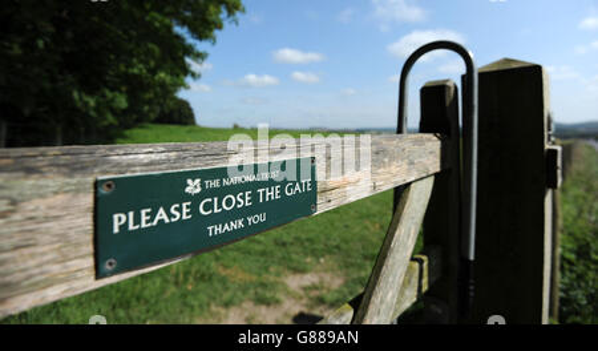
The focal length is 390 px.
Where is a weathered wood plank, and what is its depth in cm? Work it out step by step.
Pixel: (395, 255)
Edge pixels: (368, 323), (424, 178)
Size in the image = √((424 - 368)² + (323 - 178)²) = 155 px
Actual size ≈ 26.0 cm
Depth = focal length × actual size / size in the image = 390 × 26.0 / 155 = 65.4 cm
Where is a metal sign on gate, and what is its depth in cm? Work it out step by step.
Pixel: (194, 210)
Edge pixels: (96, 232), (316, 184)
Size in the image = √((316 - 96)² + (232 - 184)²) = 225 px
Actual size ≈ 22.9 cm
Depth = focal length × actual size / size in the image = 390 × 22.9 / 225 = 39.7 cm
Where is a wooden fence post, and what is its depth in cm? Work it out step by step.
Pixel: (513, 194)
Edge pixels: (513, 61), (513, 322)
Size in the image = 322 - 61 = 261 px
Actual size ≈ 49.8 cm
Depth = focal length × actual size / size in the image = 390 × 49.8 / 261 = 74.4 cm
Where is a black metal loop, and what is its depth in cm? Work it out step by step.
Pixel: (465, 133)
Edge pixels: (436, 43), (473, 258)
Size in the image = √((473 - 436)² + (258 - 43)²) = 218 px
Actual size ≈ 40.8 cm
Depth = focal length × actual size / size in the image = 390 × 40.8 / 218 = 73.0 cm
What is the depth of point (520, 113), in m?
0.73
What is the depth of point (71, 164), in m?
0.34
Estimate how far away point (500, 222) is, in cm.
75.2
